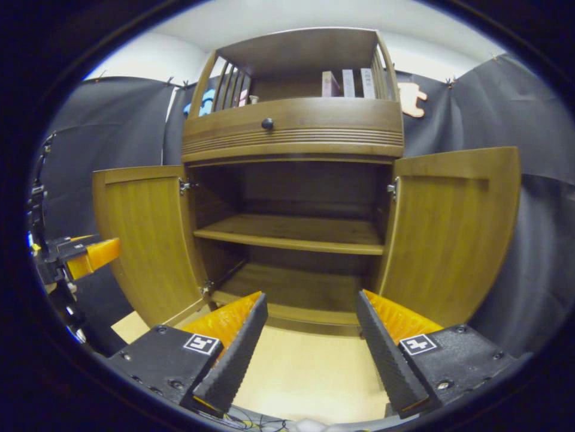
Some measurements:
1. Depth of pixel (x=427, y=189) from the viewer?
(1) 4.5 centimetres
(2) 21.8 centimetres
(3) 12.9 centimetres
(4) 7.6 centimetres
2
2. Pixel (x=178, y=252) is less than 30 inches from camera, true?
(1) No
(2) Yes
2
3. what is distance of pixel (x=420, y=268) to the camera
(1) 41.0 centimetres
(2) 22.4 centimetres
2
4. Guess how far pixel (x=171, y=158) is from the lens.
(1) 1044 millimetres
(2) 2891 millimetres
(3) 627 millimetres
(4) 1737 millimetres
1
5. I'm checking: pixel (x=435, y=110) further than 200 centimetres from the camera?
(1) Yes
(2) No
2
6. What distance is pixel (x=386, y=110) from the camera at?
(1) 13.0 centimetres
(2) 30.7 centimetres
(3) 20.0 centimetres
2
